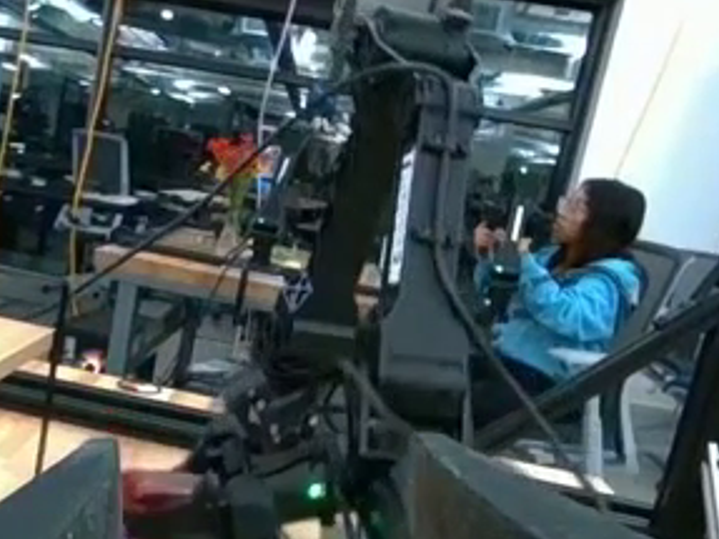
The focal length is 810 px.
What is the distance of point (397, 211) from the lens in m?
0.57

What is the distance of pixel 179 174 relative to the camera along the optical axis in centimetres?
452.9

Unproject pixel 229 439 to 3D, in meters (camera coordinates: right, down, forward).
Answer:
(-0.090, 0.118, 0.549)

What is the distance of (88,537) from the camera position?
78 millimetres

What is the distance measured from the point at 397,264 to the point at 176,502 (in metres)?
0.21

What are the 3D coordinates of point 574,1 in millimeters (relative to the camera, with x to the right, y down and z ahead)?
(1138, -1458, 4873)

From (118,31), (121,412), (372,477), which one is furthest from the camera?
(118,31)

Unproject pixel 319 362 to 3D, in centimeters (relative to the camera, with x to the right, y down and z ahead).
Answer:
(-2.9, 6.3, 55.0)

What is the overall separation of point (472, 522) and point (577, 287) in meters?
2.45

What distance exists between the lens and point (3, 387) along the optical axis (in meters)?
0.75

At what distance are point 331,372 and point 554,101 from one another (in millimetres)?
4592

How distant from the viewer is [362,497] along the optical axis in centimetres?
51.5

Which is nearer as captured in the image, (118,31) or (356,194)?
(356,194)

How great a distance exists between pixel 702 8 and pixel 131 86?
9.803ft

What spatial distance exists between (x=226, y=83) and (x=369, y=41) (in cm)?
409.6

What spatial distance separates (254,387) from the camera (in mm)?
542

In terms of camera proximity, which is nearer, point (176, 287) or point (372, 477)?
point (372, 477)

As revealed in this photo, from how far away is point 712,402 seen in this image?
0.77 metres

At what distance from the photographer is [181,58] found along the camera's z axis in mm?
4495

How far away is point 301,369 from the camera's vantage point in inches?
21.72

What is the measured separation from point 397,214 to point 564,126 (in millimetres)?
4512

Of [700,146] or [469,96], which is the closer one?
[469,96]

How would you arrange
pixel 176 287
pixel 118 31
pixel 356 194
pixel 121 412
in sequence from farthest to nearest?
pixel 118 31 → pixel 176 287 → pixel 121 412 → pixel 356 194
